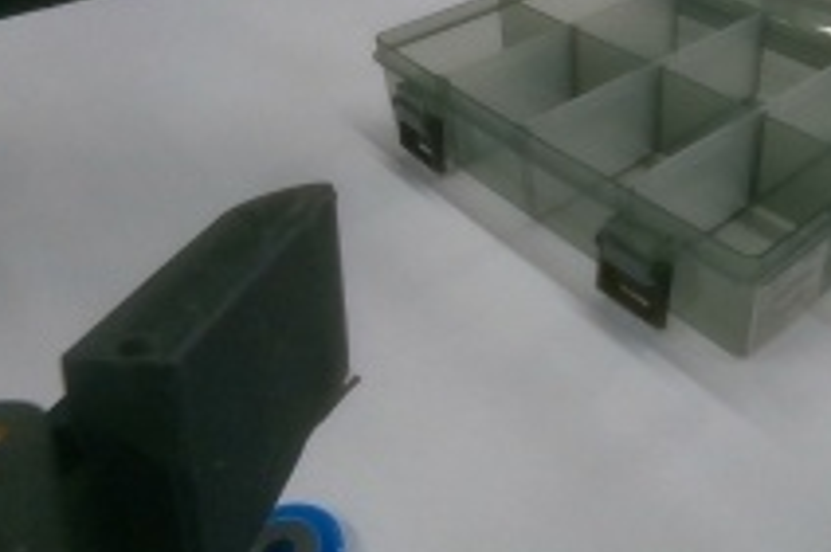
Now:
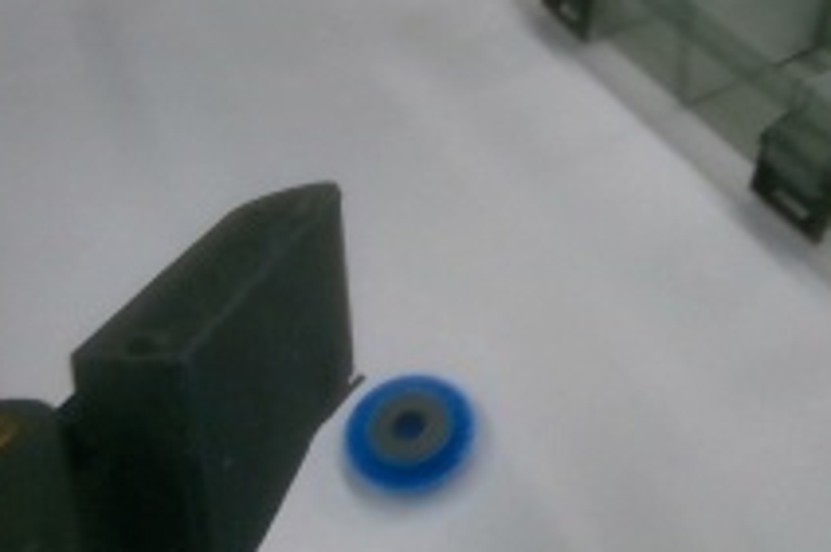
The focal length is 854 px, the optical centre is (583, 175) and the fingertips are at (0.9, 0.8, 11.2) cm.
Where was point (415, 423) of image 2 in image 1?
[284, 551]
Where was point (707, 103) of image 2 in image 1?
[555, 216]
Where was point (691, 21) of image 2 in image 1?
[526, 143]
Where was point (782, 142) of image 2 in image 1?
[614, 241]
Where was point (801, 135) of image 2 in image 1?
[631, 231]
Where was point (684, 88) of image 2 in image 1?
[532, 204]
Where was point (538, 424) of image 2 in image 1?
[408, 532]
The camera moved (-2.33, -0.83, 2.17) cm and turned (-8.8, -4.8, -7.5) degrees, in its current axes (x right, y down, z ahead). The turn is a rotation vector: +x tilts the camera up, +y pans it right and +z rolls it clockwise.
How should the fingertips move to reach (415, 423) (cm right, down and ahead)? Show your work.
Match in image 1: (284, 551)
Lens distortion: small
Without the rotation = (284, 551) rotated by (8.8, 4.8, 7.5) degrees = (340, 362)
Parallax in x = 340 - 415 = -75 px
Pixels from centre = 340 - 583 = -243 px
Depth = (focal length · move right - pixels from centre · move ahead) / parallax = (854 · (-2.33) - (-243) · 2.17) / (-75) = (-1989.82 - (-527.31)) / (-75) = -1462.51 / (-75) = 19.5 cm
Right of the camera = (x - centre x) · depth / focal length = (415 - 583) · 19.5 / 854 = -3.8 cm
Down from the camera = (y - centre y) · depth / focal length = (423 - 175) · 19.5 / 854 = 5.7 cm
Offset = (right, down, depth) - fingertips = (-3.8, 5.7, 19.5) - (0.9, 0.8, 11.2) = (-4.7, 4.9, 8.3) cm
If I closed now, would that point be between the fingertips? no
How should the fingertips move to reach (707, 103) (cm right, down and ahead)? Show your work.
Match in image 1: (555, 216)
Lens distortion: small
Without the rotation = (555, 216) rotated by (8.8, 4.8, 7.5) degrees = (630, 85)
Parallax in x = 630 - 707 = -77 px
Pixels from centre = 630 - 583 = 47 px
Depth = (focal length · move right - pixels from centre · move ahead) / parallax = (854 · (-2.33) - 47 · 2.17) / (-77) = (-1989.82 - 101.99) / (-77) = -2091.81 / (-77) = 27.2 cm
Right of the camera = (x - centre x) · depth / focal length = (707 - 583) · 27.2 / 854 = 3.9 cm
Down from the camera = (y - centre y) · depth / focal length = (103 - 175) · 27.2 / 854 = -2.3 cm
Offset = (right, down, depth) - fingertips = (3.9, -2.3, 27.2) - (0.9, 0.8, 11.2) = (3.0, -3.1, 16.0) cm
If I closed now, would that point be between the fingertips? no
